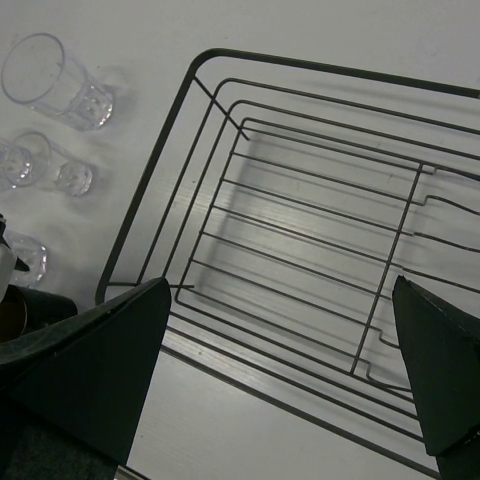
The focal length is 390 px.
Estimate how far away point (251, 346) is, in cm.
39.7
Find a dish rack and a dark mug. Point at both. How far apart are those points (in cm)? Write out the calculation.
Dish rack: at (302, 184), depth ≈ 41.5 cm
Dark mug: at (27, 310), depth ≈ 37.9 cm
Difference across the image ≈ 29.7 cm
Depth difference = 41.5 - 37.9 = 3.6 cm
Distance = √(difference across the image² + depth difference²) = √(29.7² + 3.6²) = 29.9 cm
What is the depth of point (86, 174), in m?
0.486
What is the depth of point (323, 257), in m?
0.395
